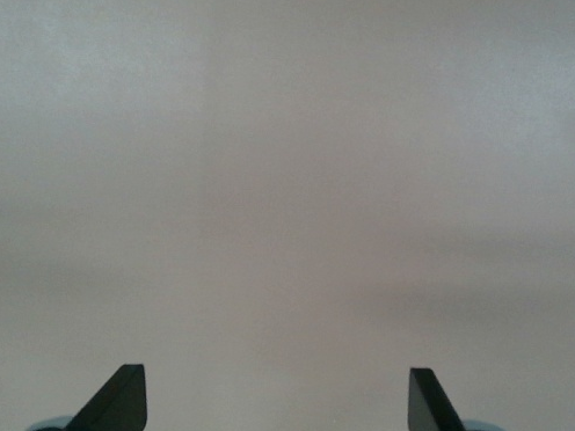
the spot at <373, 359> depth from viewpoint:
632 mm.
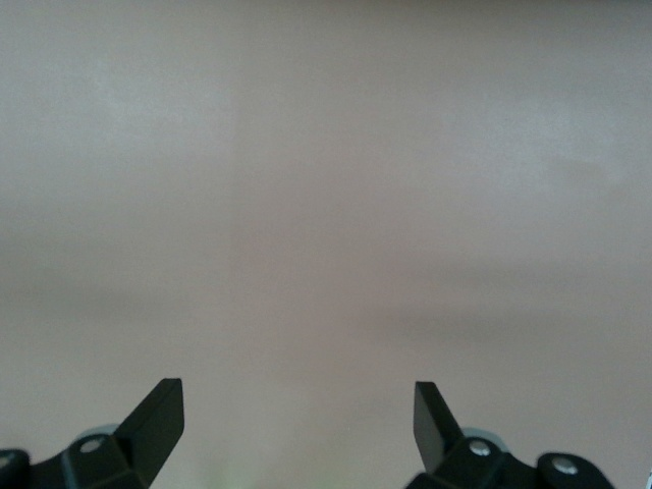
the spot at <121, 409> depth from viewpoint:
637 mm.
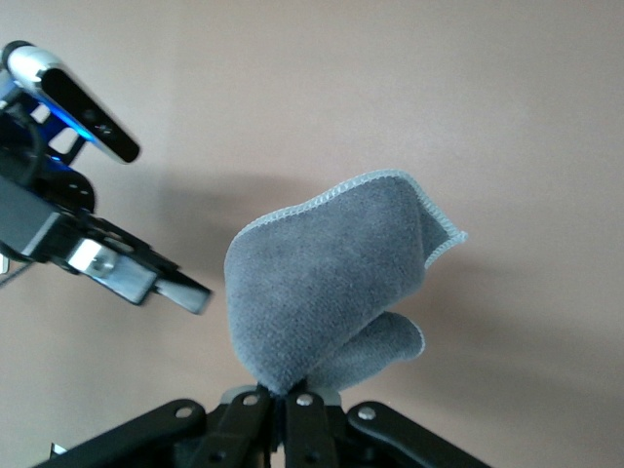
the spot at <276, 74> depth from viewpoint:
474 mm.
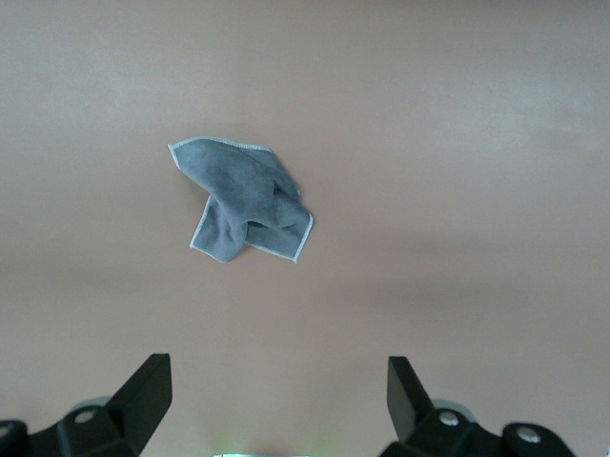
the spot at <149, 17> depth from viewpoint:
511 mm.
